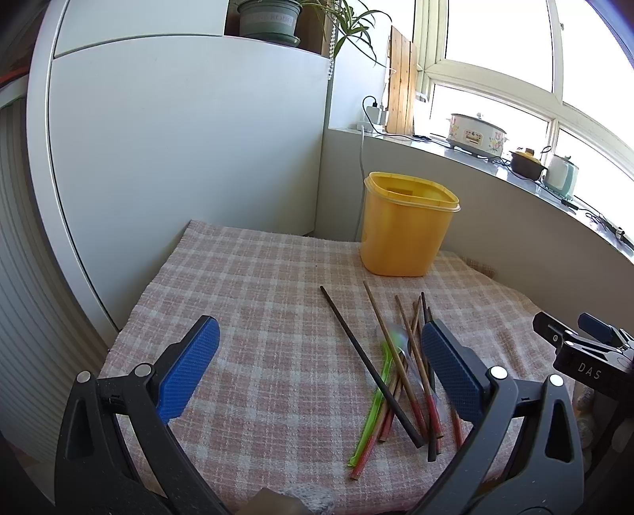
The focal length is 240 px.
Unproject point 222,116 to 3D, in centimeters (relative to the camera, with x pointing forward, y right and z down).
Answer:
(45.2, -20.9, -29.5)

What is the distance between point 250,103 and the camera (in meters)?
0.485

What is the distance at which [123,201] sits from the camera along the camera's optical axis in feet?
1.168

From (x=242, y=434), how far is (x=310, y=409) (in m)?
0.068

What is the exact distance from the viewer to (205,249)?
38.6 centimetres

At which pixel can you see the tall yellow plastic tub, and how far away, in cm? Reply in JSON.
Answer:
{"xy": [407, 224], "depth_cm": 31.8}

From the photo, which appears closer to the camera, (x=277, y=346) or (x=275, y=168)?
(x=277, y=346)

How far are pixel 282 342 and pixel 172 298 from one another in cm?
16.3

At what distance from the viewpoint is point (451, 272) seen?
391mm

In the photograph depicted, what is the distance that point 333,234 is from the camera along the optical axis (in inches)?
29.24

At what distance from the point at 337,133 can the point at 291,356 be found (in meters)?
0.579

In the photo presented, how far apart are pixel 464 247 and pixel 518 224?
13.5 cm

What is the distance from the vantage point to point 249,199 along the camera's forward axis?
0.615m

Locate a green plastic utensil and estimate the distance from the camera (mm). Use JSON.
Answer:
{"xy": [373, 416], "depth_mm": 182}

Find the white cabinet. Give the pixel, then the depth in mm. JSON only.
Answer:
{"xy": [178, 159], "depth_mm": 422}

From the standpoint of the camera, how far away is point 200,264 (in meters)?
0.352

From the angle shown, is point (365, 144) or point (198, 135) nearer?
point (198, 135)

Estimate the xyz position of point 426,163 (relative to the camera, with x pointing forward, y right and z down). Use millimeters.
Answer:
(472, 236, -188)

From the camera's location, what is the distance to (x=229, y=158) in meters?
0.518

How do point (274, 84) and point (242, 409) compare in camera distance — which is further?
point (274, 84)
